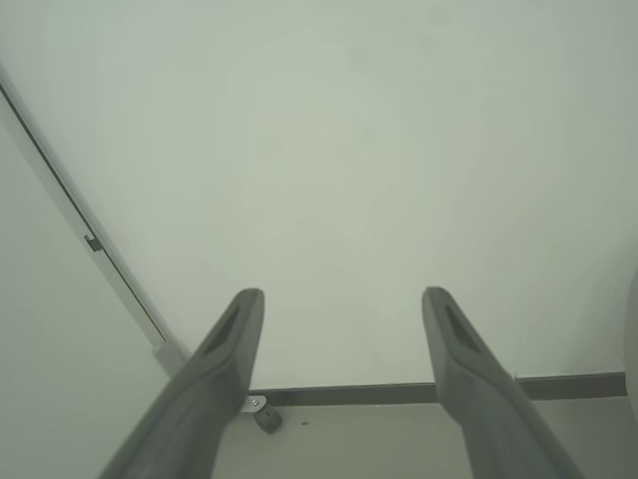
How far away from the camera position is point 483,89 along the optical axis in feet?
1.525

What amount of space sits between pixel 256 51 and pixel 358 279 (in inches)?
13.95

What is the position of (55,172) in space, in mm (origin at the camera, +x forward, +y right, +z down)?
(779, -482, -121)

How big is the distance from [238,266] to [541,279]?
0.505 meters

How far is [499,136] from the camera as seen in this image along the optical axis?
0.477m

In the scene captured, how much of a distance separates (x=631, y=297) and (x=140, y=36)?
0.735 metres

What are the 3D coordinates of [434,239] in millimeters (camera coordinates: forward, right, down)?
(565, 169, -1)

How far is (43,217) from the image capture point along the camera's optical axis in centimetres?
74.5

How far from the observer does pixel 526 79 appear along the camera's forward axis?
442 millimetres

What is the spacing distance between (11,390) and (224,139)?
1.721ft

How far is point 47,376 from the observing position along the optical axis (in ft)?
2.234

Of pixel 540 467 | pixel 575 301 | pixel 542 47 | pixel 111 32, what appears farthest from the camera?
pixel 111 32

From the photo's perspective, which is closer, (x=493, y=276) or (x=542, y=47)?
(x=542, y=47)

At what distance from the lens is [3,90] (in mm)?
737

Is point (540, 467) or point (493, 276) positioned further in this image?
point (493, 276)

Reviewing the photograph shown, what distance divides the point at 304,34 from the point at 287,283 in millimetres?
381

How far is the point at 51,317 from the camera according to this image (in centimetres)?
71.2

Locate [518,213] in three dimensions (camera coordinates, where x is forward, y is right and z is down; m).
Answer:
(0.504, 0.264, -0.035)

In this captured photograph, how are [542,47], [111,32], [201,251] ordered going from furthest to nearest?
[201,251], [111,32], [542,47]

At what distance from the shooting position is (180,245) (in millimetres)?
762

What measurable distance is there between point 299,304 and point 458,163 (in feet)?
1.213

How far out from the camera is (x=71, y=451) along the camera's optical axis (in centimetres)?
67.3
